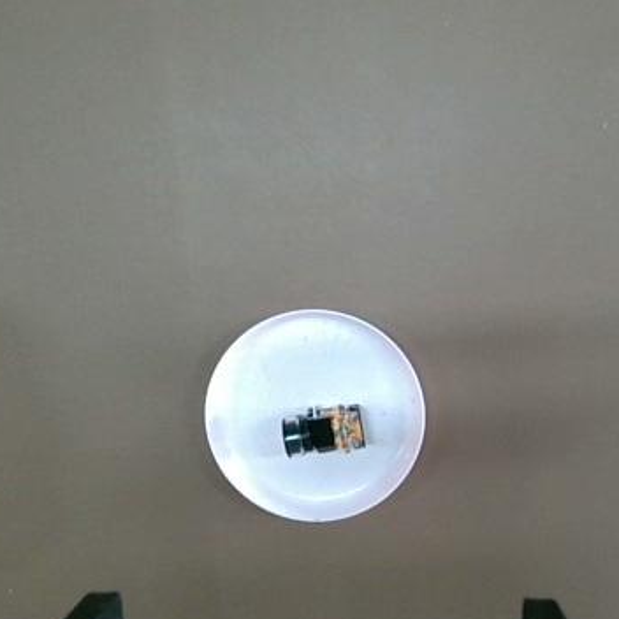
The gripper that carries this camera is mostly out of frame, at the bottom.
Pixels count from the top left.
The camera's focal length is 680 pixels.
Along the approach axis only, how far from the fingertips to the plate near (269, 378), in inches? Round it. It's 17 inches.
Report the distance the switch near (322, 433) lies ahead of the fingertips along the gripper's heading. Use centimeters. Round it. About 39 centimeters along the axis.
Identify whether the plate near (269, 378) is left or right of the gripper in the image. Left.
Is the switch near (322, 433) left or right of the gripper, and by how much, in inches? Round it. For the switch near (322, 433): 1 inch left.
